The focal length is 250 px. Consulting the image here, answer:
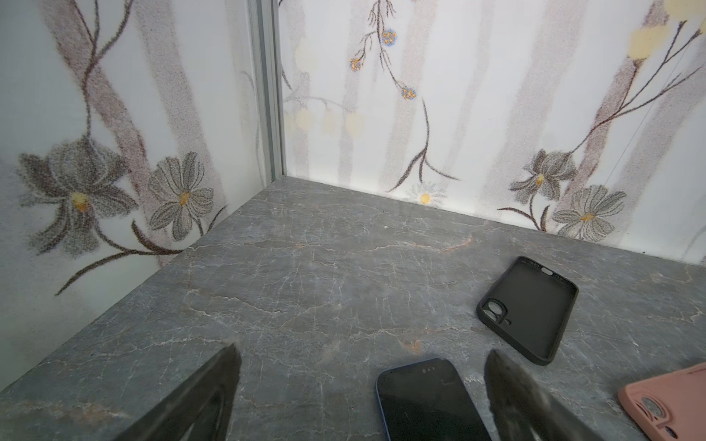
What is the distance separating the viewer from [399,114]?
0.440 metres

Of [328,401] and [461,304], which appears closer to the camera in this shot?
[328,401]

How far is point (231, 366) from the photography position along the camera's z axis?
93 millimetres

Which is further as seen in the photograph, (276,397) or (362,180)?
(362,180)

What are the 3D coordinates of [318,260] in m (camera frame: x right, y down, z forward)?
(-0.054, 0.050, 0.312)

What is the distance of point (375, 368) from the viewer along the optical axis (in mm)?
212

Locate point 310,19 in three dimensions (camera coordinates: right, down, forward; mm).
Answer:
(-83, -301, 400)

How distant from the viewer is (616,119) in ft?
1.242

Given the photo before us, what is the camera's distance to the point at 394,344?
0.232 m

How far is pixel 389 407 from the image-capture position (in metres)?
0.181

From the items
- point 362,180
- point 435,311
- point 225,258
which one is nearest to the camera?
point 435,311

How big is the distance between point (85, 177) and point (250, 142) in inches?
9.56

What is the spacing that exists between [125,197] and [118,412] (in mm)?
198

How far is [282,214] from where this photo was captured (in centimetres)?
38.5

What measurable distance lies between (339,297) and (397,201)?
0.773ft

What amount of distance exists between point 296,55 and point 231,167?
21.4 cm

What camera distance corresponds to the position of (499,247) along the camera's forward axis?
37.7cm

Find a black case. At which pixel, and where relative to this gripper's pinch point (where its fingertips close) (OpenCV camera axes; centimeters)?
(528, 307), offset (19.2, 4.5, 18.8)
